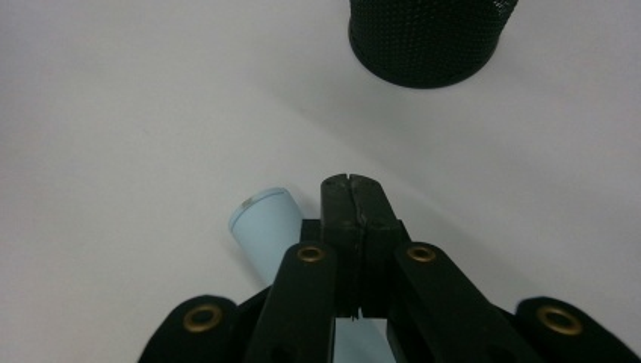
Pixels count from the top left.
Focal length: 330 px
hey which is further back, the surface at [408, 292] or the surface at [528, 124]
The surface at [528, 124]
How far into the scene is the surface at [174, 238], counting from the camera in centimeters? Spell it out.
Sixteen centimetres
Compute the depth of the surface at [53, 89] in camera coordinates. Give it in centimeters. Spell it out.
Twenty-one centimetres
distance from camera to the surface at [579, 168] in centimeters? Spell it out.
Fifteen centimetres
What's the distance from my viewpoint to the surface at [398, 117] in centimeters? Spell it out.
Seventeen centimetres
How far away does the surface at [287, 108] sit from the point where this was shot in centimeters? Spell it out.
Eighteen centimetres
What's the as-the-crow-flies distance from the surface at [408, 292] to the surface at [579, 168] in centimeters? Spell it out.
Fourteen centimetres
